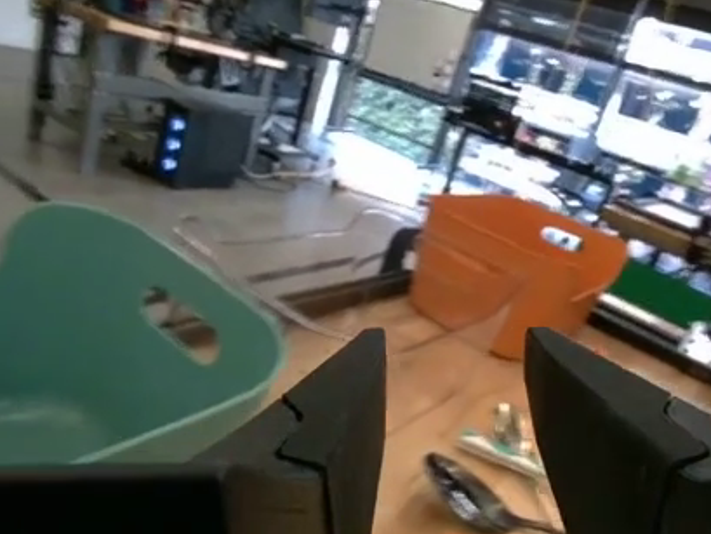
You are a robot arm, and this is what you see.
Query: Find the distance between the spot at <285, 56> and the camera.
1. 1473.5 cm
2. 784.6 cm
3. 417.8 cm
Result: 3
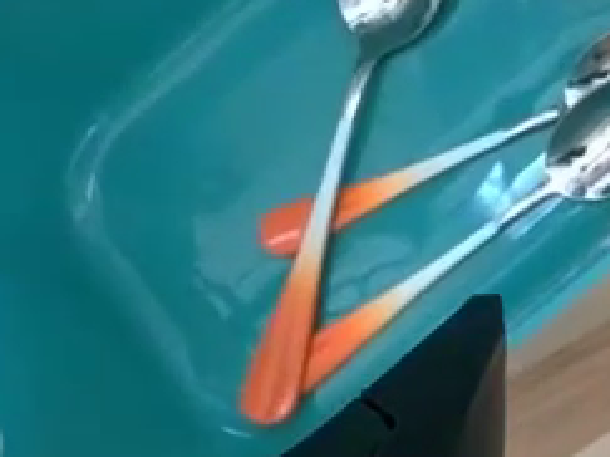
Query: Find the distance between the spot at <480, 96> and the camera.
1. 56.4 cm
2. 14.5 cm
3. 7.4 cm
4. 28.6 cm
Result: 4
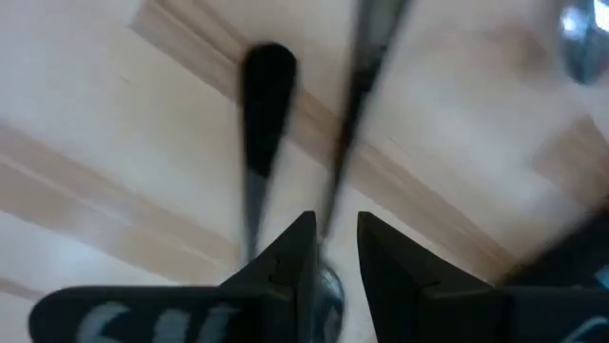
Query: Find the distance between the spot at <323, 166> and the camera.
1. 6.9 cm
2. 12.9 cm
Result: 2
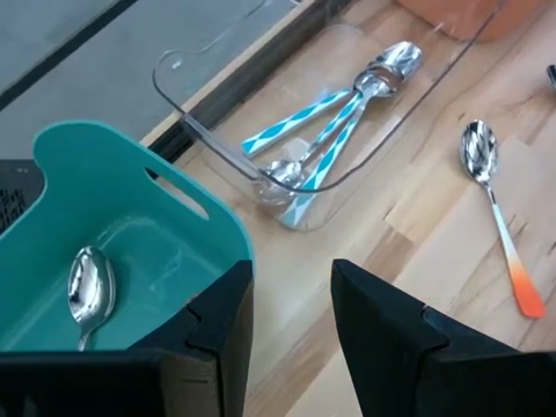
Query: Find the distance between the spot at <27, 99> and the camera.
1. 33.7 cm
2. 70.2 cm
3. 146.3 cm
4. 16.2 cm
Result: 3
